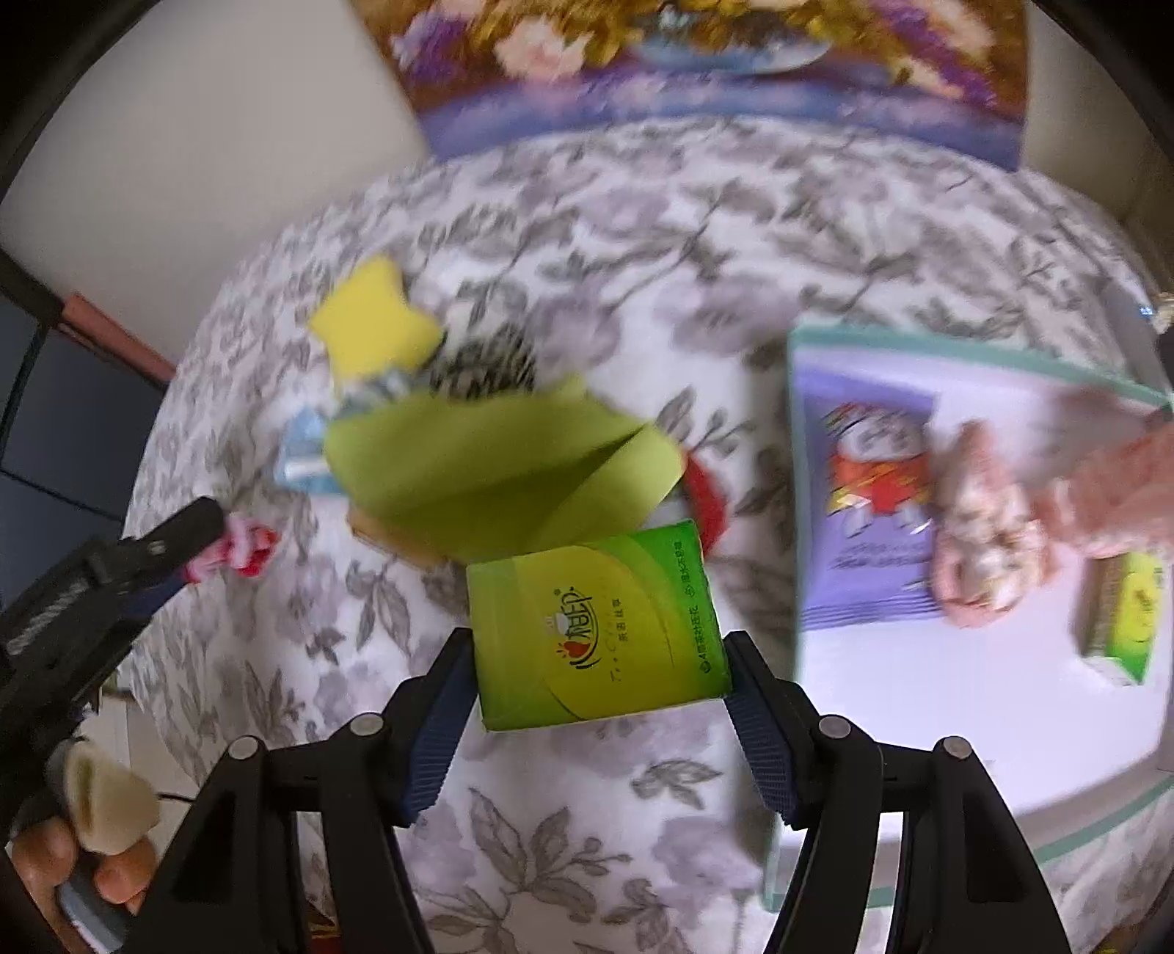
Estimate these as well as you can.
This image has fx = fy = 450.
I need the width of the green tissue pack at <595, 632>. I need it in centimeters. ~6.0 centimeters
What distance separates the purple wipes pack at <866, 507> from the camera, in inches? ~5.6 inches
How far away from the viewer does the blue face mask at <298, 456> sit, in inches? ~5.9 inches
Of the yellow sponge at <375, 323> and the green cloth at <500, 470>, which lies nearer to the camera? the green cloth
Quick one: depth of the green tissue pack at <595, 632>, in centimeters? ~10.6 centimeters
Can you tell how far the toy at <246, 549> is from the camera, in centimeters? ~14.3 centimeters
